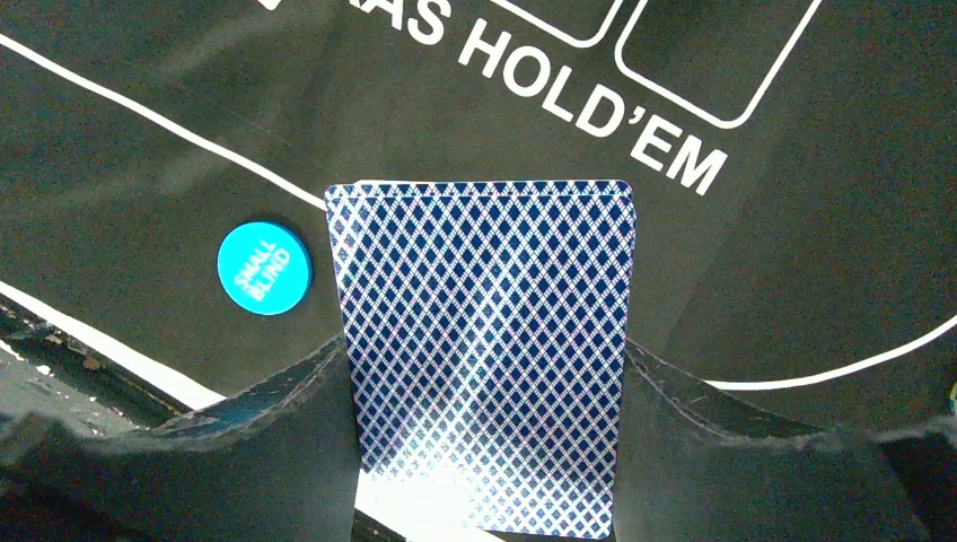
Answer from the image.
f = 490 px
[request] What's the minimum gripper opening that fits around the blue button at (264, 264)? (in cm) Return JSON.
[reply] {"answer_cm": 5.1}
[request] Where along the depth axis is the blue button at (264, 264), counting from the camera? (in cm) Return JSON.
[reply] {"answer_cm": 25.6}
